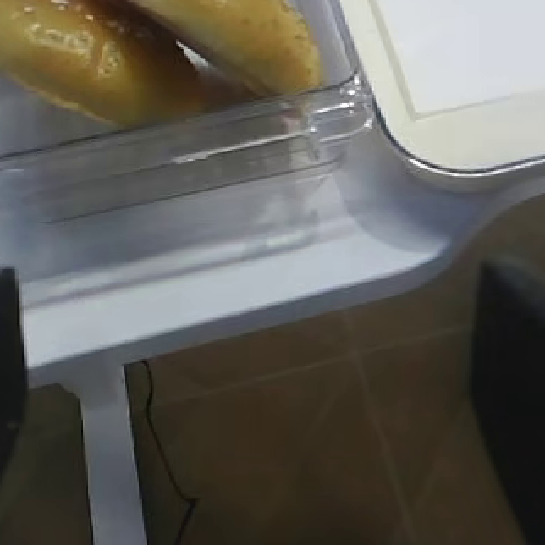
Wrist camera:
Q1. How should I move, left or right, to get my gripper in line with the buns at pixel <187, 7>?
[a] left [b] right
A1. a

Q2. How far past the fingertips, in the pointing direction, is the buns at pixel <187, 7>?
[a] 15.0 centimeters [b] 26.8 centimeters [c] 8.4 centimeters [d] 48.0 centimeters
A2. a

